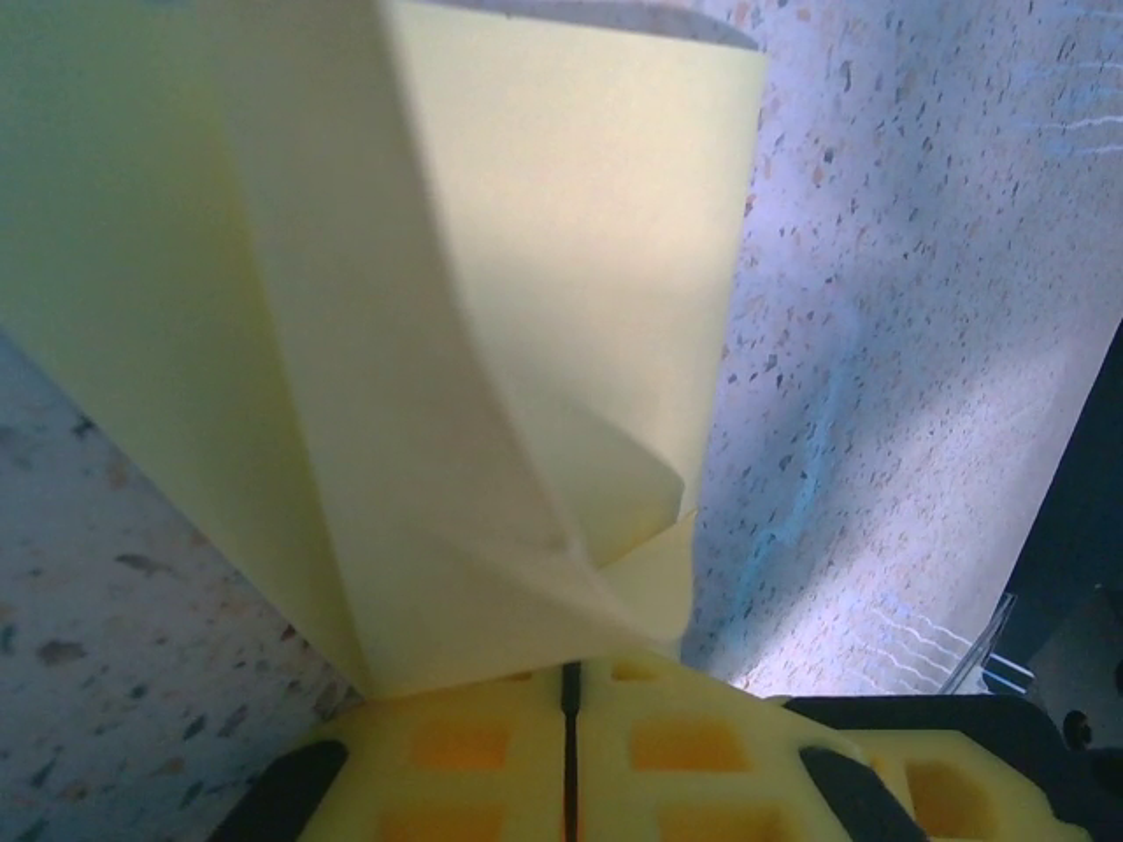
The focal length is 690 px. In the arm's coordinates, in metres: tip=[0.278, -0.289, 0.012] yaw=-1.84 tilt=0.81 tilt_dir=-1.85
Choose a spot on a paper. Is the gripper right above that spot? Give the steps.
Paper: at (450, 420)
Spot straight below the gripper: (557, 660)
Error right in the picture ≈ -0.017 m
Error up in the picture ≈ 0.045 m
Picture right, in the arm's axes = (cos(yaw), sin(yaw)) = (cos(-1.84), sin(-1.84)) = (-0.266, -0.964)
Picture up, in the arm's axes = (-sin(yaw), cos(yaw)) = (0.964, -0.266)
Move = error right × picture right + error up × picture up = -0.017 × (-0.266, -0.964) + 0.045 × (0.964, -0.266) = (0.048, 0.004) m
New position = tip + move = (0.278, -0.289) + (0.048, 0.004) = (0.326, -0.285) m
Length of the move = √(0.048² + 0.004²) = 0.048 m
Lined up (within 0.02 m)? 0.048 ≥ 0.02, so no
